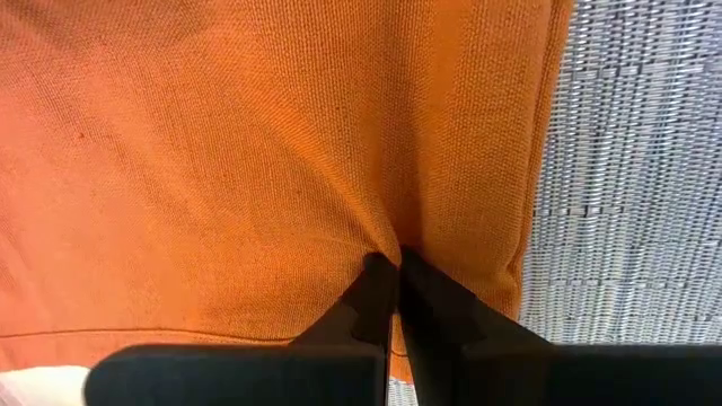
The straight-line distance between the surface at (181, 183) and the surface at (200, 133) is 0.02 m.
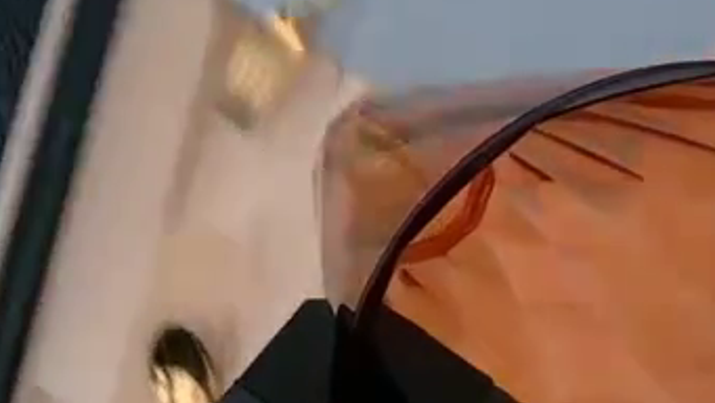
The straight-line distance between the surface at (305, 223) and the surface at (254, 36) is 0.10 m.
